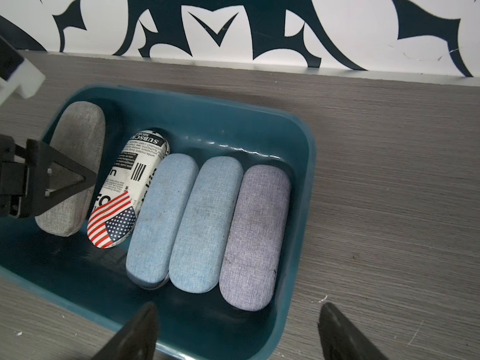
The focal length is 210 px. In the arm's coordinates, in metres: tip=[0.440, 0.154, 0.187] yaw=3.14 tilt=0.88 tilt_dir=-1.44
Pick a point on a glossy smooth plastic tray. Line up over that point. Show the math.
Glossy smooth plastic tray: at (245, 118)
Going straight down, the gripper lands at: (263, 300)
Gap right in the picture ≈ -0.014 m
Gap up in the picture ≈ 0.191 m
Picture right, in the arm's axes = (cos(yaw), sin(yaw)) = (cos(3.14), sin(3.14)) = (-1.000, 0.002)
Picture up, in the arm's axes = (-sin(yaw), cos(yaw)) = (-0.002, -1.000)
Move = gap right * picture right + gap up * picture up = -0.014 * (-1.000, 0.002) + 0.191 * (-0.002, -1.000) = (0.014, -0.191) m
New position = tip + move = (0.440, 0.154) + (0.014, -0.191) = (0.454, -0.037) m
Length of the move = sqrt(0.014^2 + (-0.191)^2) = 0.192 m
Lined up before the move (within 0.02 m)? 0.192 >= 0.02, so no
